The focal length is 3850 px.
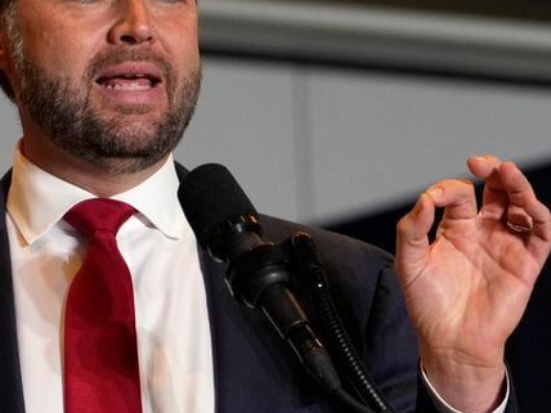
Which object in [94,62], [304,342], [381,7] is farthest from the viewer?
[381,7]

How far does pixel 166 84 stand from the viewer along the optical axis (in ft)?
12.5

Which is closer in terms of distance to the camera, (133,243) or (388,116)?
(133,243)

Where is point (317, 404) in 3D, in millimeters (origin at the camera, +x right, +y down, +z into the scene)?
(40, 191, 3708)

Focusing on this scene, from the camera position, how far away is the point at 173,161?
412cm

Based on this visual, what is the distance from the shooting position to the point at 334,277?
3.87 m

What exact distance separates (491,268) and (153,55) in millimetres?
473

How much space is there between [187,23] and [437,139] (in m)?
10.1

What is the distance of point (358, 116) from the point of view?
13.9m

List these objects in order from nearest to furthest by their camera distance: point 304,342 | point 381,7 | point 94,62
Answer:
point 304,342
point 94,62
point 381,7

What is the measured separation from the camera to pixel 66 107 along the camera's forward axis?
386cm

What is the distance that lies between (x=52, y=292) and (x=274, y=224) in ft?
0.92

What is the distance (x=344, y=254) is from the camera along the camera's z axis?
3.95 meters

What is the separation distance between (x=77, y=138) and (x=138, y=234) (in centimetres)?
18

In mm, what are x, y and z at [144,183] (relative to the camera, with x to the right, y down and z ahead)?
(-135, -24, 3975)

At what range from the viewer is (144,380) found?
148 inches

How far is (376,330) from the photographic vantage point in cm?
381

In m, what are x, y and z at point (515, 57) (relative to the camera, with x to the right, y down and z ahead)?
(0.88, -0.55, 14.10)

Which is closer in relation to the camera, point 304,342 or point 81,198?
point 304,342

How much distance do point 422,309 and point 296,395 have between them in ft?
0.89

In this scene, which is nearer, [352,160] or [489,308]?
[489,308]

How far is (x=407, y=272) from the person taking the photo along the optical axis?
3485 mm

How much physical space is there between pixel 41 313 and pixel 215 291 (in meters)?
0.18
